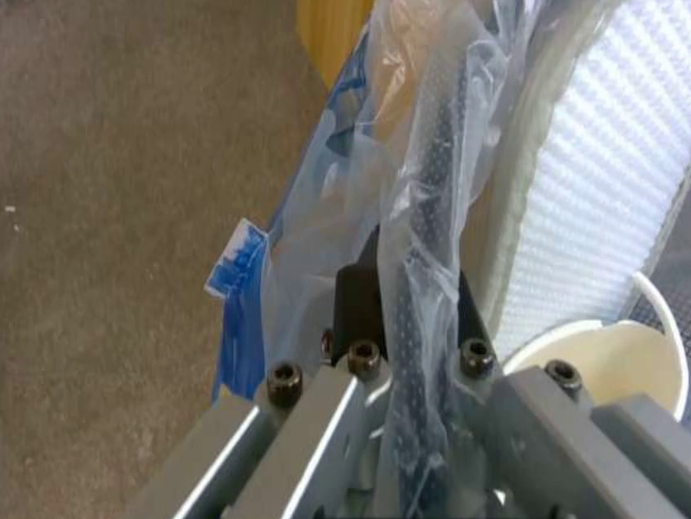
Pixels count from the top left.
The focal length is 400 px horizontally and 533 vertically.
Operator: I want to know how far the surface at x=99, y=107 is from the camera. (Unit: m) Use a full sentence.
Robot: From the lens, the surface at x=99, y=107 is about 0.612 metres away.
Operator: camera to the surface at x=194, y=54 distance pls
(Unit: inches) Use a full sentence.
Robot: The surface at x=194, y=54 appears at a camera distance of 26.4 inches.
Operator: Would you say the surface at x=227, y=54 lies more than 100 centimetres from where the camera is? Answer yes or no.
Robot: no
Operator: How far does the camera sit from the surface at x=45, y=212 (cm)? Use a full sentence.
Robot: The surface at x=45, y=212 lies at roughly 54.4 centimetres from the camera.
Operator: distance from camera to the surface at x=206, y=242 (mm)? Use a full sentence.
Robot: The surface at x=206, y=242 is at a depth of 553 millimetres.
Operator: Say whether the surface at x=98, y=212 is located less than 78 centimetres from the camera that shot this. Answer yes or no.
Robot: yes
